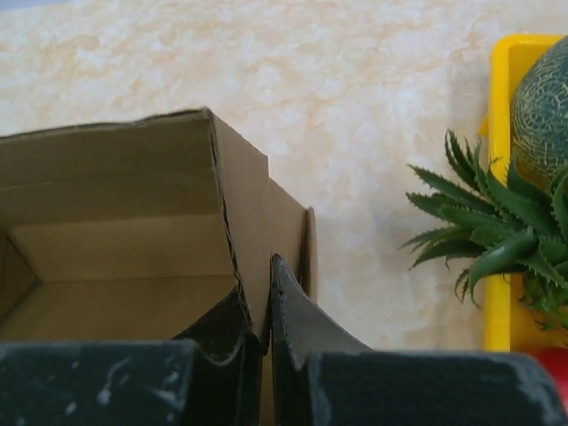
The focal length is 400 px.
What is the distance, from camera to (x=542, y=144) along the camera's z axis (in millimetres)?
261

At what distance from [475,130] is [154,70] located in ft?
1.094

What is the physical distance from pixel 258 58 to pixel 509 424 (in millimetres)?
432

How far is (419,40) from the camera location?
401 millimetres

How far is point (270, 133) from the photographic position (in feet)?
1.257

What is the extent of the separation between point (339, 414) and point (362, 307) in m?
0.292

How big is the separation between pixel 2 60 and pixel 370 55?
0.438 meters

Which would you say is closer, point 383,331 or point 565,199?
point 565,199

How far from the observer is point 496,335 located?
0.235m

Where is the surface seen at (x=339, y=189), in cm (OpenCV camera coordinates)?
(4.9, -2.1, 35.1)

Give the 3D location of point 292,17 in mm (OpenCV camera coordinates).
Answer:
(9, -215, 435)

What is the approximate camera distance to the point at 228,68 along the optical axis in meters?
0.420

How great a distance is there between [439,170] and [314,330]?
0.298m

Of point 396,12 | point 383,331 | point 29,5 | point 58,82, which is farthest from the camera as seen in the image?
point 29,5

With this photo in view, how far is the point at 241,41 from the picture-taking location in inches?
17.03

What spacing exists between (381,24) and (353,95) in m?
0.095

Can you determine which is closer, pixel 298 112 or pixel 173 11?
pixel 298 112

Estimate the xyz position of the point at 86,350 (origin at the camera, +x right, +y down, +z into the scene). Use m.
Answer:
(-0.017, 0.012, 0.033)

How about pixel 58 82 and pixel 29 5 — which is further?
pixel 29 5

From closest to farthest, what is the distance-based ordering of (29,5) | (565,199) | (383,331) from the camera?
(565,199) → (383,331) → (29,5)

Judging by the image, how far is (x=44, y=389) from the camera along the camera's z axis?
0.101ft

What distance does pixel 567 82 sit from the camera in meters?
0.245

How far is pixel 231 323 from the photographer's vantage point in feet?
0.286
